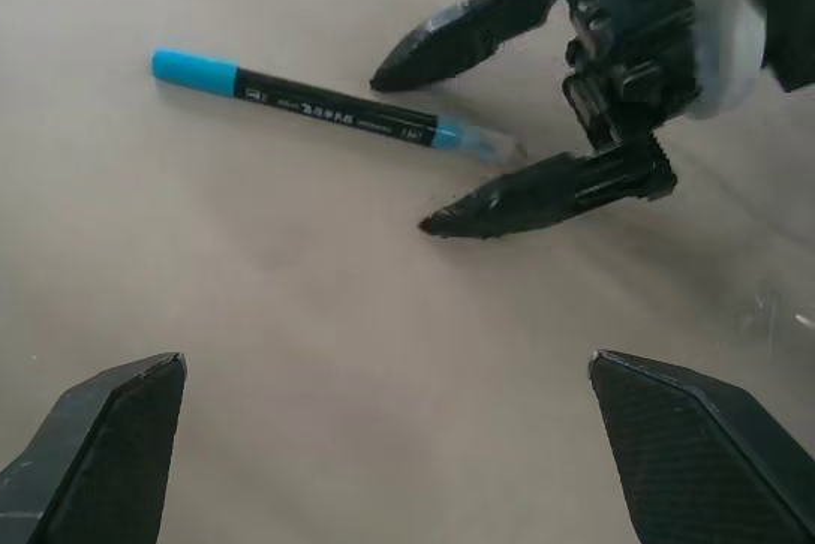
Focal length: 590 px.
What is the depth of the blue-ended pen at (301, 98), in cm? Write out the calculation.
Real size ≈ 13.7 cm
Edges: (151, 62), (501, 146)
Size in the image = √((501 - 151)² + (146 - 62)²) = 360 px
Distance from the camera = focal length · real size / size in the image = 590 · 13.7 / 360 = 22.5 cm
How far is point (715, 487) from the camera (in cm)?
6.8
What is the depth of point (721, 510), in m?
0.07
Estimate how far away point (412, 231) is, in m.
0.21
